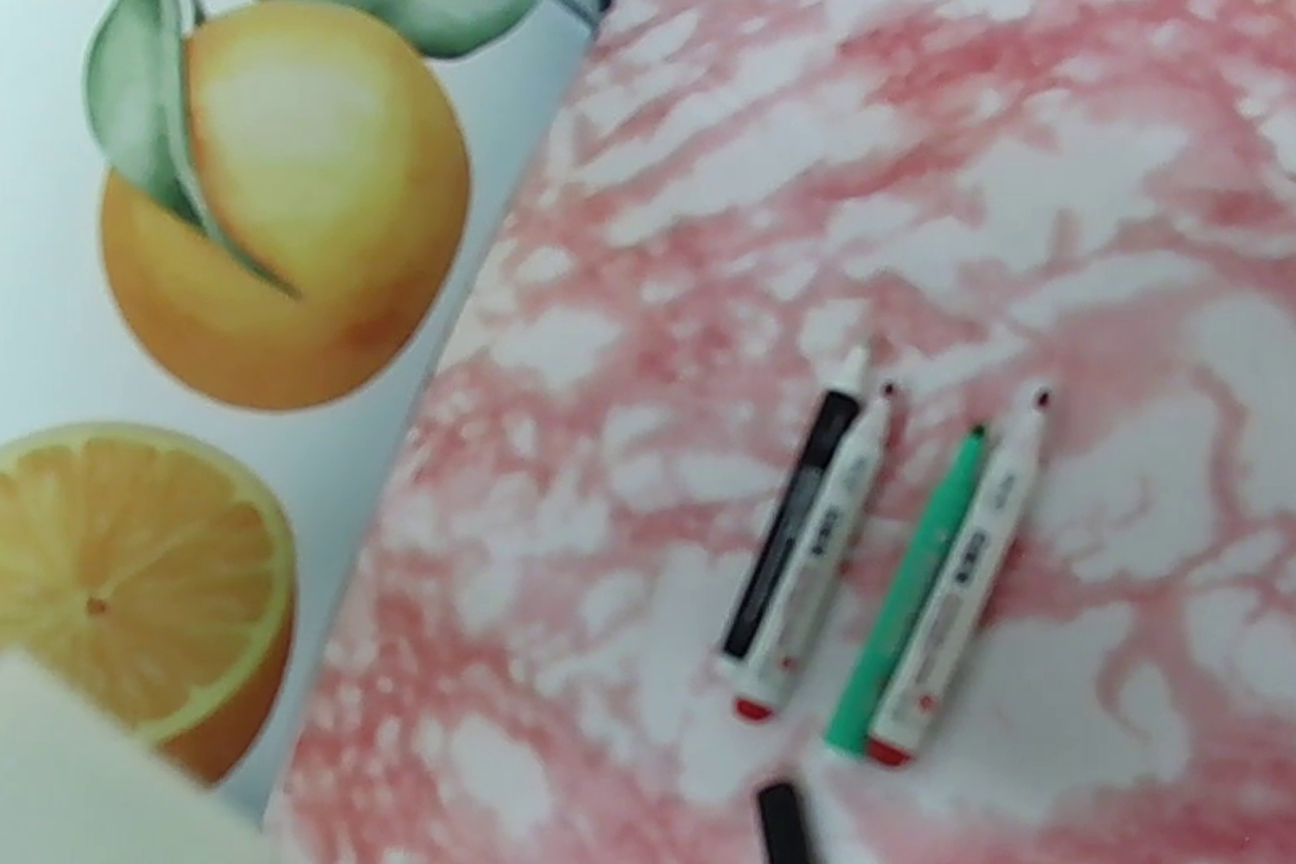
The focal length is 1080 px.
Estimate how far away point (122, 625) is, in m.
0.595
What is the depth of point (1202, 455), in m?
0.306
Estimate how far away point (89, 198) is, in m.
0.522
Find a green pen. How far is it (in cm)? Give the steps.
Location: (949, 503)
Edge pixels: (842, 750), (979, 424)
Span in the image = √((979 − 842)² + (750 − 424)²) = 354 px
Real span ≈ 11.6 cm
Distance from the camera = focal length × real span ÷ span in the image = 1080 × 11.6 ÷ 354 = 35.4 cm
